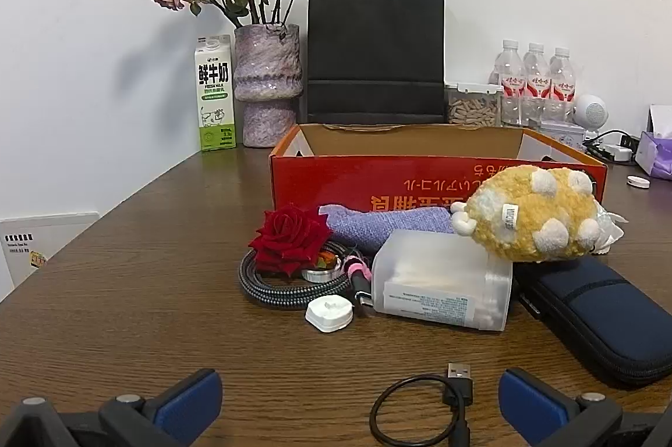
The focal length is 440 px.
[request] Tallying items from right to left across the image, does the tissue pack get tallied before the yellow plush toy?
[reply] yes
[request] Sorting the yellow plush toy and the white plug by pixel x in ascending order, which comes first, the white plug or the yellow plush toy?
[reply] the white plug
[request] Taking x to grow rightward, would the offset dx = x_object - x_centre for the navy zip case located at (604, 317) be positive or negative?
[reply] positive
[request] Would tapping the navy zip case located at (604, 317) from the left move it closer to the middle of the image?
[reply] no
[request] Set down on a tray, which would leave more free space on it, the white plug or the yellow plush toy?
[reply] the white plug
[request] If the translucent plastic box located at (439, 289) were nudged away from the picture's centre line, which way would it travel, right or left?
[reply] right
